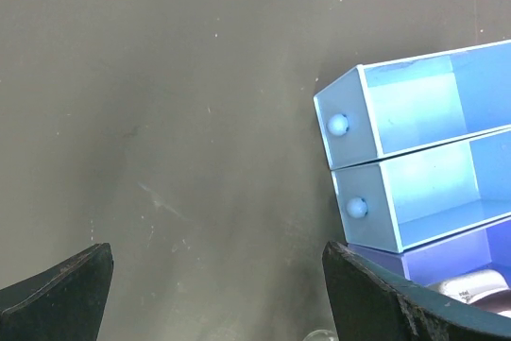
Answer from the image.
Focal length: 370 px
Relative to my fingers, the purple bin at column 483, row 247 is on my right.
To bring the tool in line with the blue divided box at column 402, row 202, nudge it right.
The z-distance from the camera to the blue divided box at column 402, row 202 is 15 in.
The axial distance from the jaws to the purple bin is 6 in.
